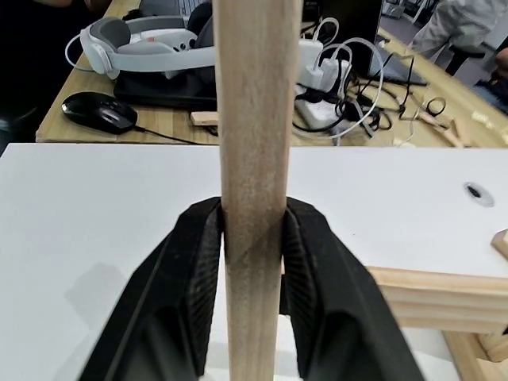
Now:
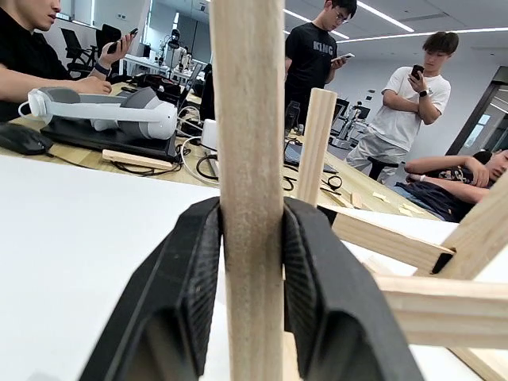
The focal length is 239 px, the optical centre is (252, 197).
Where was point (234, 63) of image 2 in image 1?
moved
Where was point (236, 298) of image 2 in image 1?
moved
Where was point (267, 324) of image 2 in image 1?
moved
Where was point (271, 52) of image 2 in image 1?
moved
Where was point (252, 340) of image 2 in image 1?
moved
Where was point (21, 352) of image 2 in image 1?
out of view
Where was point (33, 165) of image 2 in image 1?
[136, 152]
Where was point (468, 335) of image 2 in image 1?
out of view
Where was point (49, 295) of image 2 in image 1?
hidden
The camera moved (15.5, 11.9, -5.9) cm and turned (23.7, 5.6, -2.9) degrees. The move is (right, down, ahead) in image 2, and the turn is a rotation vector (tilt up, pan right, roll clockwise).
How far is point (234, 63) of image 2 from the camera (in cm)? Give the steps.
Same point in image 1: it moved, so can't triangulate
Depth by eye ≈ 7.4 cm
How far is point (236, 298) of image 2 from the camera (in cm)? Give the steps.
Same point in image 1: it moved, so can't triangulate
Depth by eye ≈ 9.2 cm
